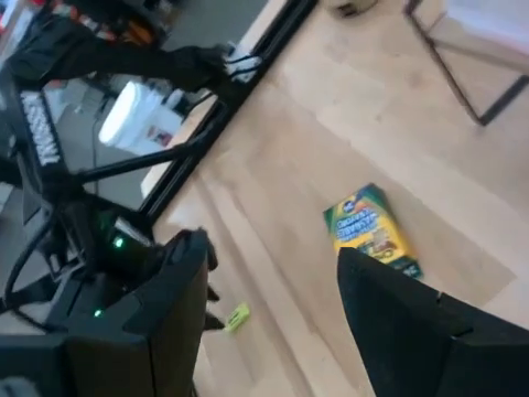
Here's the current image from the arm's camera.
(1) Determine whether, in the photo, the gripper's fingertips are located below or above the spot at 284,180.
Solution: The gripper's fingertips appear below the spot at 284,180 in the photo.
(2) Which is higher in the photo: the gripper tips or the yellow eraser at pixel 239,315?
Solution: In the photo, the gripper tips appear higher than the yellow eraser at pixel 239,315.
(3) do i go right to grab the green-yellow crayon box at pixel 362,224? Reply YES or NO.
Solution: YES.
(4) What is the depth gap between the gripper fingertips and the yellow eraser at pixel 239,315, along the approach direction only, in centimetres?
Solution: I'd say 33.4cm.
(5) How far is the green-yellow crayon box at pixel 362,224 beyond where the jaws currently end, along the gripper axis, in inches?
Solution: That'd be 10.7in.
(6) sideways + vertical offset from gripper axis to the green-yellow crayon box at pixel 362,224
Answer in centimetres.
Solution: You'd move 13.0cm right and 11.1cm down.
